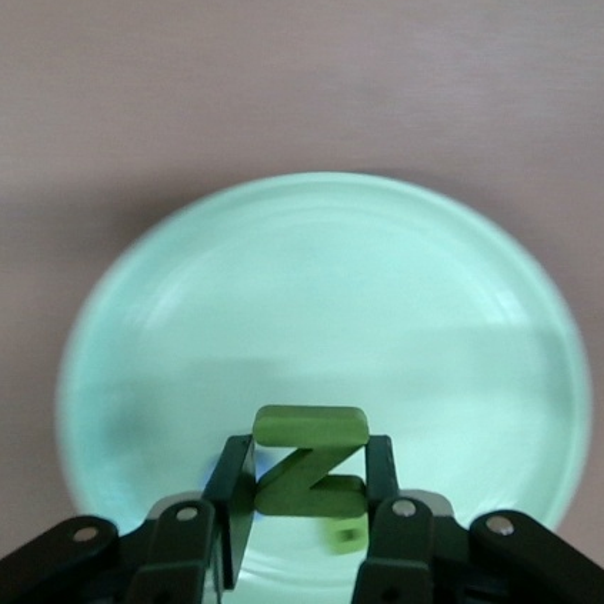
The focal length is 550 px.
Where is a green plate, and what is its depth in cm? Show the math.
Pixel: (304, 289)
Endpoints: (65, 353), (581, 348)
Apparent size = √((581 - 65)² + (353 - 348)²) = 516 px
Actual size ≈ 19.9 cm
Depth = focal length × actual size / apparent size = 550 × 19.9 / 516 = 21.2 cm
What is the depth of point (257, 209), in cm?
20.6
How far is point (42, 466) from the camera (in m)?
0.24
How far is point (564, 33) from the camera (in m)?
0.21
